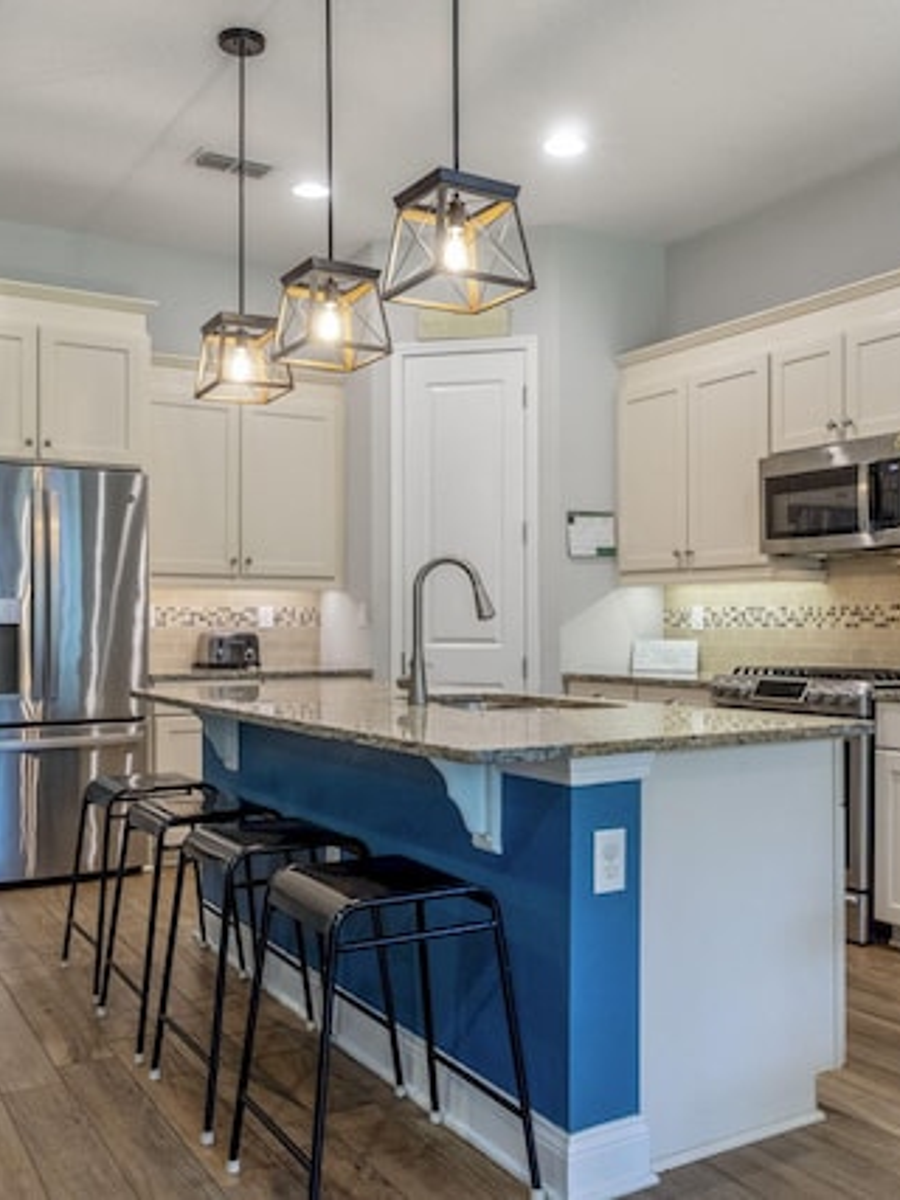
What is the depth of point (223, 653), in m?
5.648
